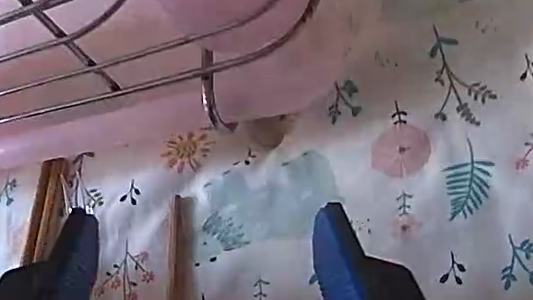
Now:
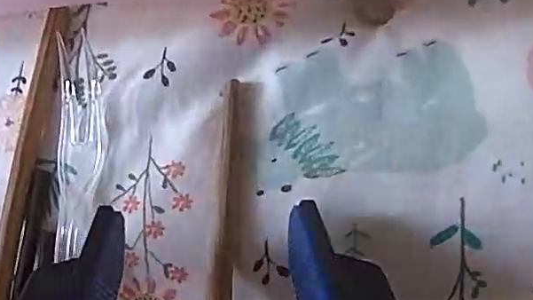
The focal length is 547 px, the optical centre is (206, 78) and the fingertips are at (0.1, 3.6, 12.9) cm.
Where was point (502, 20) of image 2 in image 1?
[354, 128]
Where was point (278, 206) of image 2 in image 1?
[209, 271]
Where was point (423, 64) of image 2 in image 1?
[301, 167]
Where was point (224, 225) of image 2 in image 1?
[174, 288]
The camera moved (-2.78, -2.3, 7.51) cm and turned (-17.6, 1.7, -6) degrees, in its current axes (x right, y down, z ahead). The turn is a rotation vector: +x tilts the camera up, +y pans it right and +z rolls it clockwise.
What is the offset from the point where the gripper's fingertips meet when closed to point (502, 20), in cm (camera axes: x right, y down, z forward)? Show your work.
Same point in image 1: (354, 128)
Lens distortion: too large to triangulate
Depth ≈ 13.2 cm
Right of the camera ≈ 8.0 cm
Down from the camera ≈ -1.5 cm
Offset = (right, down, depth) - fingertips = (8.0, -1.5, 13.2) - (0.1, 3.6, 12.9) = (7.9, -5.1, 0.3) cm
Would the fingertips close on that exact spot? no
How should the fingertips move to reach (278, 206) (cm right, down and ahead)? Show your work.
Same point in image 1: (209, 271)
Lens distortion: too large to triangulate
Depth ≈ 13.6 cm
Right of the camera = (x - centre x) * depth / focal length = (278 - 206) * 13.6 / 547 = 1.8 cm
Down from the camera = (y - centre y) * depth / focal length = (206 - 78) * 13.6 / 547 = 3.2 cm
Offset = (right, down, depth) - fingertips = (1.8, 3.2, 13.6) - (0.1, 3.6, 12.9) = (1.7, -0.4, 0.7) cm
Would the fingertips close on that exact spot? maybe
